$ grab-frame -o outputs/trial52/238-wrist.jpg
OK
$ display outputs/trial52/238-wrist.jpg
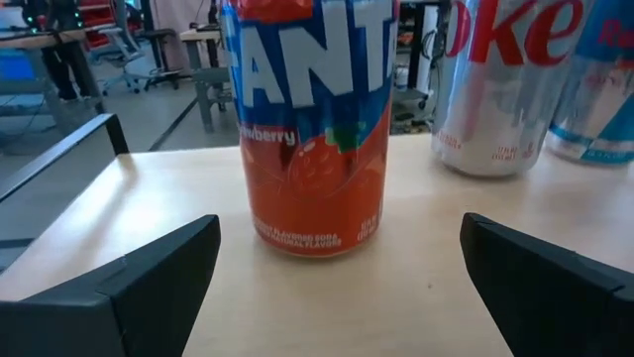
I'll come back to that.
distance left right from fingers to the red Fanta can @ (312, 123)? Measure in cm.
left: 1.1
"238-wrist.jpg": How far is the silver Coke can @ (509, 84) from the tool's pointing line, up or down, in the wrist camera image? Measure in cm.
up: 4.3
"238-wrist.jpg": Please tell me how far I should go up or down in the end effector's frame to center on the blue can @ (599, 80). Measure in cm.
up: 4.3
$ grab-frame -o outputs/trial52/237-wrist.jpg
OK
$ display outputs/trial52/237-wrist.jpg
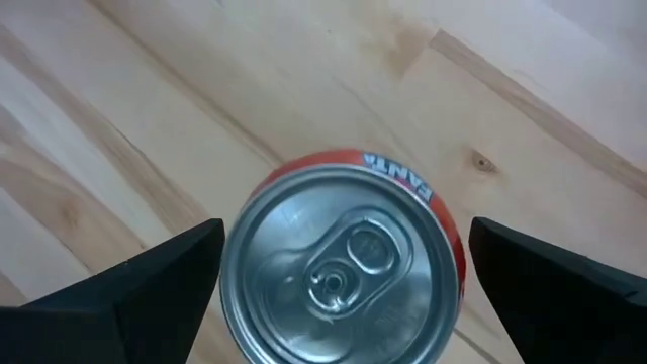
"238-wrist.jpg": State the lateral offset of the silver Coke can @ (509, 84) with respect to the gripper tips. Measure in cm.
right: 9.1
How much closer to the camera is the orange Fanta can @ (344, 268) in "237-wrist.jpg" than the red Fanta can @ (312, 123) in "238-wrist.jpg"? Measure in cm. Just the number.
4.2
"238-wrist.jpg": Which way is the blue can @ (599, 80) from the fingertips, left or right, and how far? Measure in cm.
right: 15.9
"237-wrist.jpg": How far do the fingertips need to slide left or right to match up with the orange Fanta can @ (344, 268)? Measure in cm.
left: 0.6
